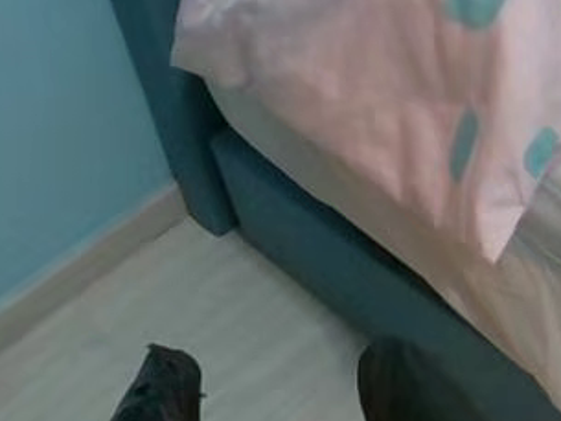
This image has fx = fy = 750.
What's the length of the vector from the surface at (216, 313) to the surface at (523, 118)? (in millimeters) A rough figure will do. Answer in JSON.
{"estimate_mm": 620}
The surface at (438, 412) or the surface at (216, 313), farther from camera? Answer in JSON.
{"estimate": "surface at (216, 313)"}
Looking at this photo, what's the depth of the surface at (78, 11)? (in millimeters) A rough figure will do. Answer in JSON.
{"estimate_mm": 825}
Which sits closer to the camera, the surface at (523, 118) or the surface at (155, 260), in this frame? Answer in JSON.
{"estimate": "surface at (523, 118)"}
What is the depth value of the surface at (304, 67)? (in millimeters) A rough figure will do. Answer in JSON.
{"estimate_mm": 583}
